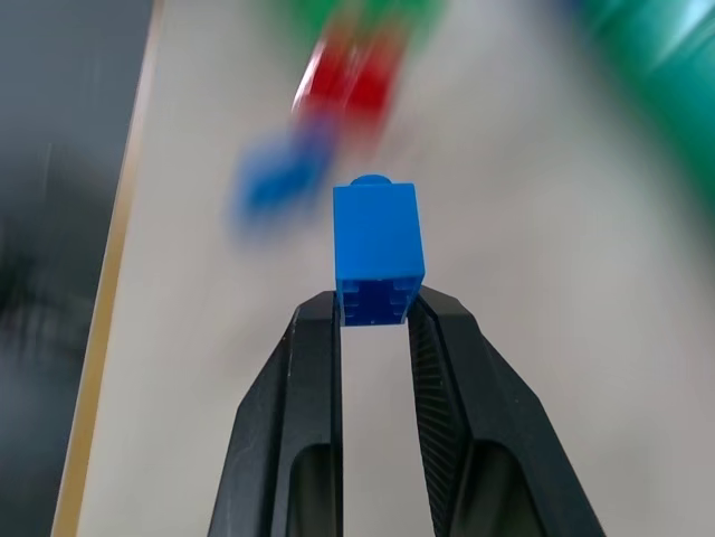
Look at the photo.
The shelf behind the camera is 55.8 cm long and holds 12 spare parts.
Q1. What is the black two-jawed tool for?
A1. gripping and picking things up

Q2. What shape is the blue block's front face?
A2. roughly rectangular

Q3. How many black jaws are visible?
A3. two

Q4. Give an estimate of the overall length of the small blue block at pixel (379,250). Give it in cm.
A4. 3.4

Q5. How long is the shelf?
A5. 55.8 cm

